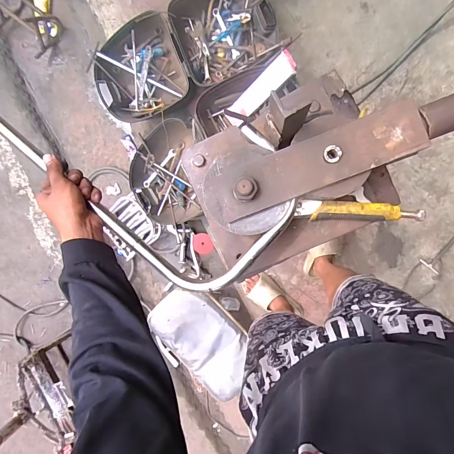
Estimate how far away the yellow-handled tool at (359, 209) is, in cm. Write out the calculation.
Edge pixels: (295, 210), (426, 213)
Actual size across the line of sight: about 19.7 cm
Apparent size = sqrt((426 - 295)^2 + (213 - 210)^2) = 131 px
Focal length: about 330 px
Depth = focal length * actual size / apparent size = 330 * 19.7 / 131 = 49.6 cm
